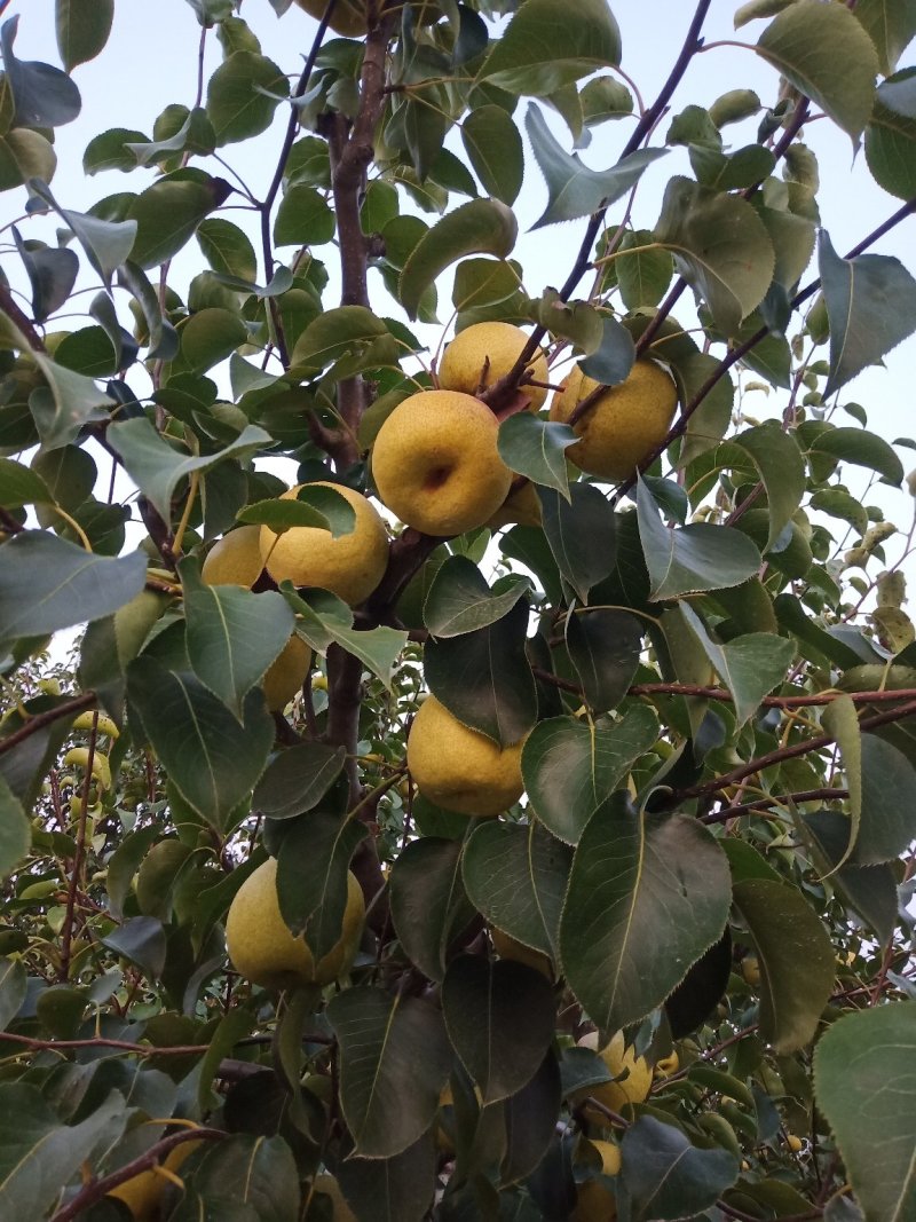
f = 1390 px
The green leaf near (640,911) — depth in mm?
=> 602 millimeters
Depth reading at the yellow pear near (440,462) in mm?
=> 717 millimeters
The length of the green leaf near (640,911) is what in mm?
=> 99 millimeters
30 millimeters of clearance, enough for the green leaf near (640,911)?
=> no
